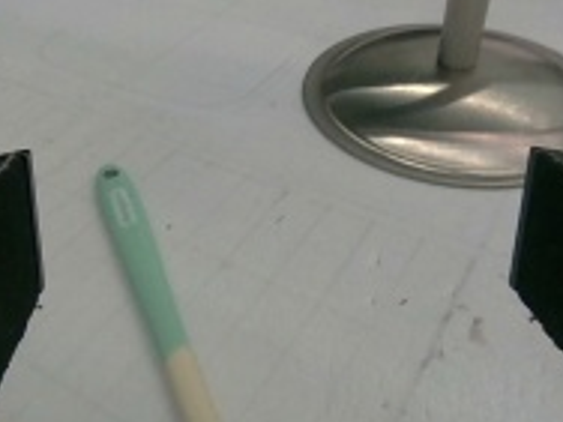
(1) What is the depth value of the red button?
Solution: This photo doesn't show any red button.
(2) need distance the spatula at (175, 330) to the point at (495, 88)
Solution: 19.6 centimetres
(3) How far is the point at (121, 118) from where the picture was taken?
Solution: 31.7 centimetres
